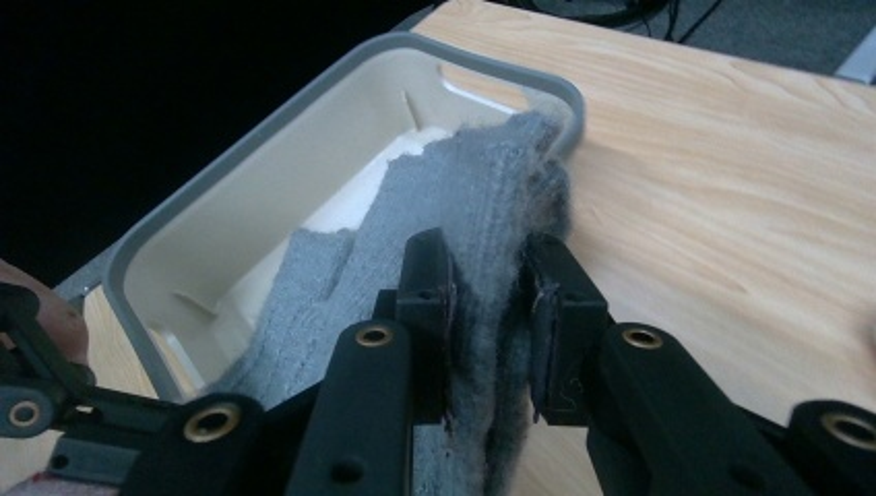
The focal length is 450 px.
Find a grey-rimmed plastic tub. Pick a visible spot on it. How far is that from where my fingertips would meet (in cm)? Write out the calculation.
Where the fingertips would meet: at (472, 281), depth ≈ 11.2 cm
Grey-rimmed plastic tub: at (410, 87), depth ≈ 36.3 cm
Forward = object depth - fingertip depth = 36.3 - 11.2 = 25.1 cm
Right of the fingertips ≈ -3.0 cm
Down from the fingertips ≈ -13.9 cm
Distance = √(forward² + right² + down²) = √(25.1² + (-3.0)² + (-13.9)²) = 28.8 cm
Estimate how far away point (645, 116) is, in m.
0.342
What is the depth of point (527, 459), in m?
0.232
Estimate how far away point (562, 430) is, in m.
0.236
